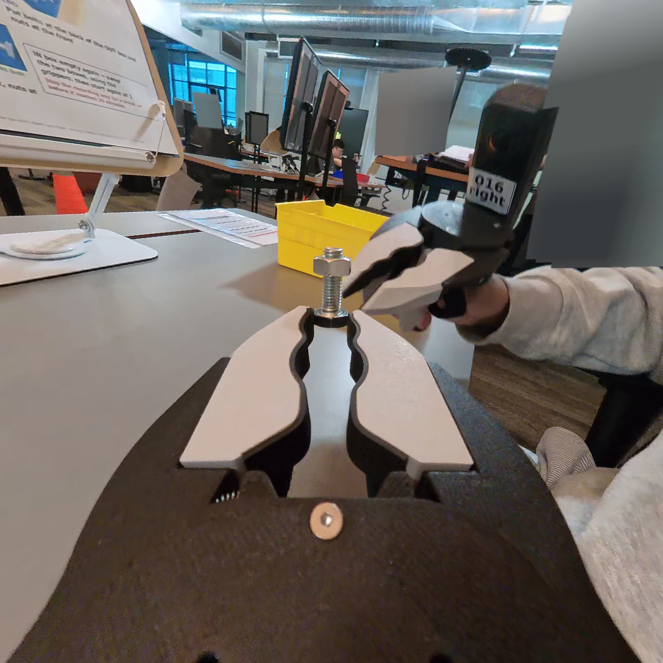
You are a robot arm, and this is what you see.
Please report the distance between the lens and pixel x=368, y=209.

394.3 cm.

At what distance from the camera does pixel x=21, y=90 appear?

26.8 cm.

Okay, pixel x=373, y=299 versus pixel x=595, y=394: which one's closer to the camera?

Pixel x=373, y=299.

